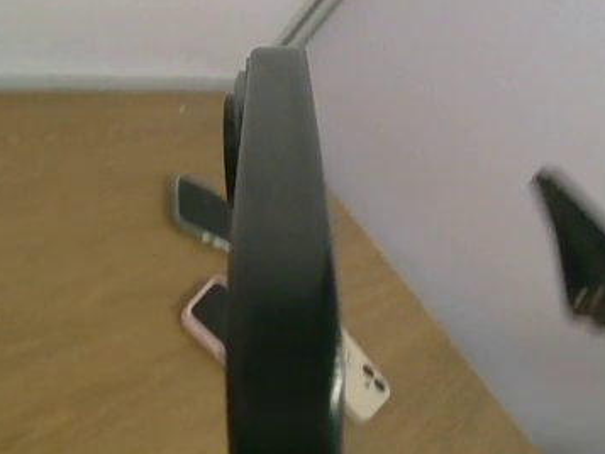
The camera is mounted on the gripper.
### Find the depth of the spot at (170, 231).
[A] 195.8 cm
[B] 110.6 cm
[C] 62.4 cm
[C] 62.4 cm

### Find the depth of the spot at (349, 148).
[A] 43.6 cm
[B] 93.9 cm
[B] 93.9 cm

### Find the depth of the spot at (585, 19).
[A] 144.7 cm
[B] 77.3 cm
[B] 77.3 cm

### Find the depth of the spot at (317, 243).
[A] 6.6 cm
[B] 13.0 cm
[A] 6.6 cm

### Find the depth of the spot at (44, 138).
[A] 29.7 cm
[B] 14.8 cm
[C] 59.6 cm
[C] 59.6 cm

